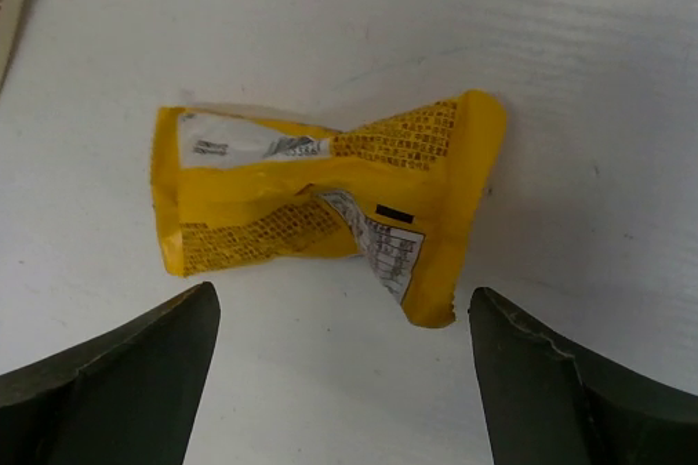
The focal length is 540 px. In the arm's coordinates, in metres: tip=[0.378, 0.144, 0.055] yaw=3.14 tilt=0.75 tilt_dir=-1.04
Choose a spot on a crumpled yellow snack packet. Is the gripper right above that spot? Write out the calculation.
Crumpled yellow snack packet: at (326, 196)
Going straight down, the gripper lands at: (396, 263)
Offset right in the image ≈ -0.010 m
Offset up in the image ≈ 0.027 m
Image right, in the arm's axes = (cos(yaw), sin(yaw)) = (cos(3.14), sin(3.14)) = (-1.000, 0.002)
Image up, in the arm's axes = (-sin(yaw), cos(yaw)) = (-0.002, -1.000)
Move = offset right × image right + offset up × image up = -0.010 × (-1.000, 0.002) + 0.027 × (-0.002, -1.000) = (0.010, -0.027) m
Target = tip + move = (0.378, 0.144) + (0.010, -0.027) = (0.388, 0.117) m
Length of the move = √(0.010² + (-0.027)²) = 0.029 m
Lined up (within 0.02 m)? 0.029 ≥ 0.02, so no
